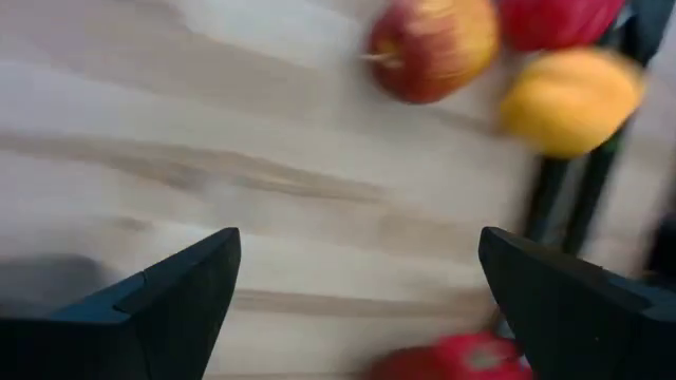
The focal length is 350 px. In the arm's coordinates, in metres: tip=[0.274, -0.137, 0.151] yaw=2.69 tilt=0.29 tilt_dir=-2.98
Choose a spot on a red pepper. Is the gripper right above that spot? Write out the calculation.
Red pepper: at (545, 24)
Going straight down, the gripper lands at: (300, 173)
Offset right in the picture: about 0.173 m
Offset up in the picture: about 0.108 m
Picture right, in the arm's axes = (cos(yaw), sin(yaw)) = (cos(2.69), sin(2.69)) = (-0.900, 0.436)
Picture up, in the arm's axes = (-sin(yaw), cos(yaw)) = (-0.436, -0.900)
Move = offset right * picture right + offset up * picture up = 0.173 * (-0.900, 0.436) + 0.108 * (-0.436, -0.900) = (-0.203, -0.022) m
Goal = tip + move = (0.274, -0.137) + (-0.203, -0.022) = (0.071, -0.159) m
Length of the move = sqrt((-0.203)^2 + (-0.022)^2) = 0.204 m
Lined up (within 0.02 m)? 0.204 >= 0.02, so no
